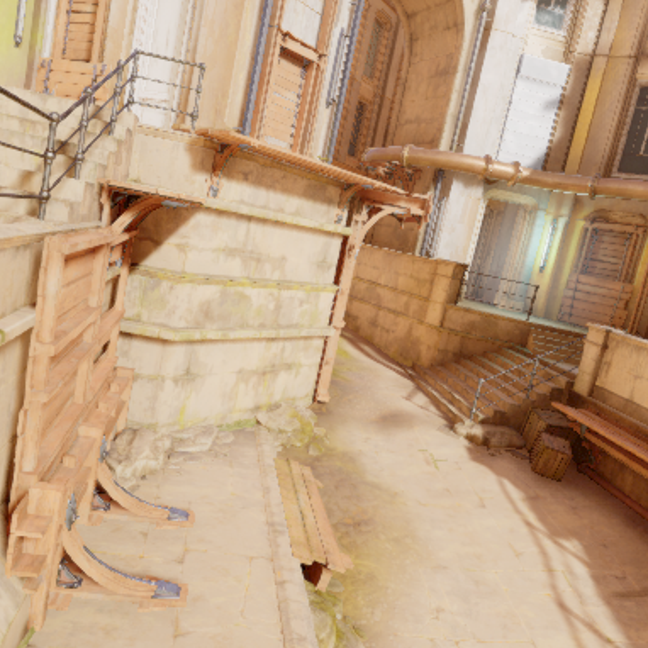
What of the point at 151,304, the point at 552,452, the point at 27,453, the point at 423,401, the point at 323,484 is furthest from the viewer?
the point at 423,401

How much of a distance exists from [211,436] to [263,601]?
12.6ft

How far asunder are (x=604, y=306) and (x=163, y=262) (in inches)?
527

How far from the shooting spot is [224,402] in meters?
10.0

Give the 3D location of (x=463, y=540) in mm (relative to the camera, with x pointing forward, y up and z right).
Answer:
(8932, -3408, 2176)

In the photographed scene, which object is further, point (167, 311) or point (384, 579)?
point (167, 311)

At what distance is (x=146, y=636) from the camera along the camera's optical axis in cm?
511

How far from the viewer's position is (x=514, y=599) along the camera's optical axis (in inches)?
315

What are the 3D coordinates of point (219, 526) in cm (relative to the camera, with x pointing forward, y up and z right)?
(712, -264, -139)

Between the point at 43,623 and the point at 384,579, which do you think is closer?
the point at 43,623

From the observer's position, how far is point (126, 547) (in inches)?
247

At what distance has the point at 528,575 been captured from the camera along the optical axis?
8.46m

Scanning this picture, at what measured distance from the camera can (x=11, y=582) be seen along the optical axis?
446 centimetres

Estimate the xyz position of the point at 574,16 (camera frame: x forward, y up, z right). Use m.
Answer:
(16.31, 9.16, 7.36)

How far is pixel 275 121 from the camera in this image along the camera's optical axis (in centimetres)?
1200

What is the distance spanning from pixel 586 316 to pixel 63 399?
15.3 m

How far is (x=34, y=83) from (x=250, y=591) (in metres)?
12.2

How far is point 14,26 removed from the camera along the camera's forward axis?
1180 centimetres

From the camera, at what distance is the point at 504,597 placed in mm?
7989

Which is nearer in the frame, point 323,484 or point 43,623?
point 43,623

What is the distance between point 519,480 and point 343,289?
506cm

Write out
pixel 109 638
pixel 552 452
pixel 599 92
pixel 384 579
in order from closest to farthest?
1. pixel 109 638
2. pixel 384 579
3. pixel 552 452
4. pixel 599 92

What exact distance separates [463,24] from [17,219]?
49.5 ft
